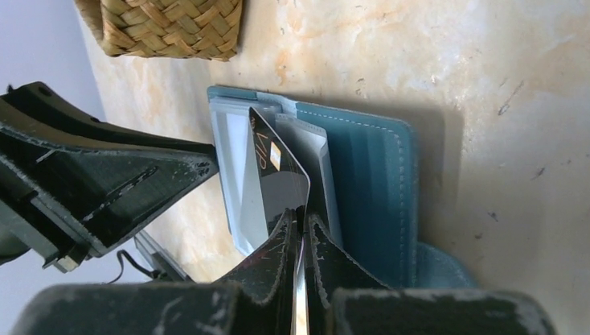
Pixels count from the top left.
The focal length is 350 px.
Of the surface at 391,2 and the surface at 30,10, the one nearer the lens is the surface at 391,2.
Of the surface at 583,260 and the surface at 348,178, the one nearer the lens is the surface at 583,260.
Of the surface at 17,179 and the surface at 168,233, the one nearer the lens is the surface at 17,179.
